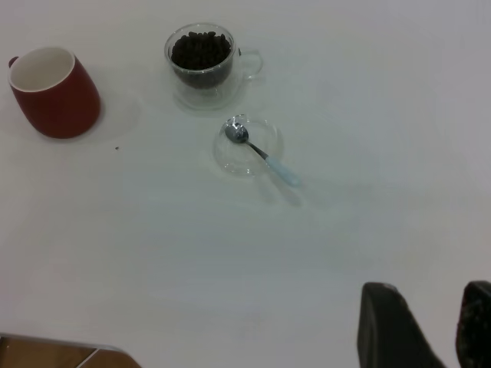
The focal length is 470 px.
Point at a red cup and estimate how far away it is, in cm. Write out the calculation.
Position in the image: (55, 93)
Endpoints: (20, 109), (89, 75)
Size in pixels = sqrt((89 - 20)**2 + (109 - 75)**2) = 77 px
True size ~ 9.0 cm
Depth = focal length * true size / size in pixels = 470 * 9.0 / 77 = 54.9 cm
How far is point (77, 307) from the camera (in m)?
0.478
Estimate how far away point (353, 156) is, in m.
0.549
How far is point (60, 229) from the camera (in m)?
0.525
